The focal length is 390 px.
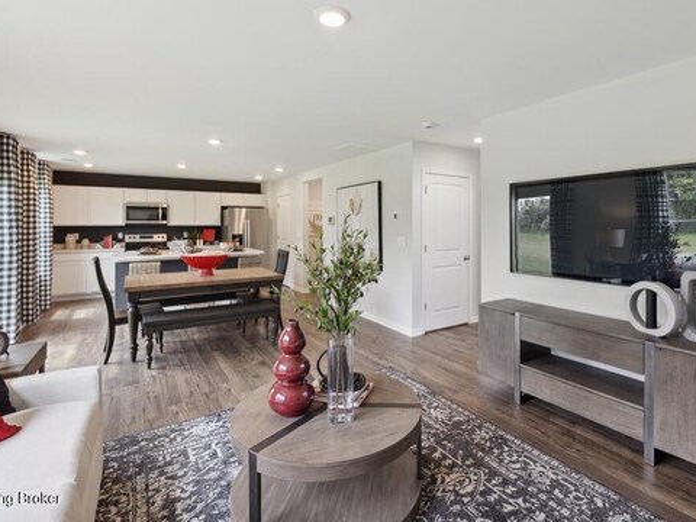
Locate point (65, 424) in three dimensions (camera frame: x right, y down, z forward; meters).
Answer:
(-1.20, 0.70, 1.83)

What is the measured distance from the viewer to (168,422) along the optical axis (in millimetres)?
2816

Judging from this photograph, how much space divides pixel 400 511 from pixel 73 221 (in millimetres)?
8161

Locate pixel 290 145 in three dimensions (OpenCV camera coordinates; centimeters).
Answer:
(-70, -146, 509)

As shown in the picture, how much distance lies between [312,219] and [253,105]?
458 centimetres

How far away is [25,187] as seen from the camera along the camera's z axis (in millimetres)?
5421

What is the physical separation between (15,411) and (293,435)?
4.49 ft

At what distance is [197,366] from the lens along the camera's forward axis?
394 cm

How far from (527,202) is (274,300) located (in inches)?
114

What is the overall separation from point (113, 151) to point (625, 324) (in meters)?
6.23

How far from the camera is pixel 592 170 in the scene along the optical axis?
276cm

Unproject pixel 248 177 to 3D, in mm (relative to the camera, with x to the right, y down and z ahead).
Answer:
(-2035, -1753, 8521)

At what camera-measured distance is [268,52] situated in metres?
2.43

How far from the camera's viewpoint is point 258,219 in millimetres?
8780

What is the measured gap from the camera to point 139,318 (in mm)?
4268

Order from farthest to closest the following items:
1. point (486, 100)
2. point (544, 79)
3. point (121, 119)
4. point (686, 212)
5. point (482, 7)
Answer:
1. point (121, 119)
2. point (486, 100)
3. point (544, 79)
4. point (686, 212)
5. point (482, 7)

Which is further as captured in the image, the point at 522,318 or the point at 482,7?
the point at 522,318

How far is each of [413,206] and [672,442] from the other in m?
3.23

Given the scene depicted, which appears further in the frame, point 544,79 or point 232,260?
point 232,260

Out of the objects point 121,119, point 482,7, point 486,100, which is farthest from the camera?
point 121,119

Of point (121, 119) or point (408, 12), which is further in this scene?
point (121, 119)

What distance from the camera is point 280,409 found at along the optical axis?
180 centimetres

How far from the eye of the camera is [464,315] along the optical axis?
5.16 metres
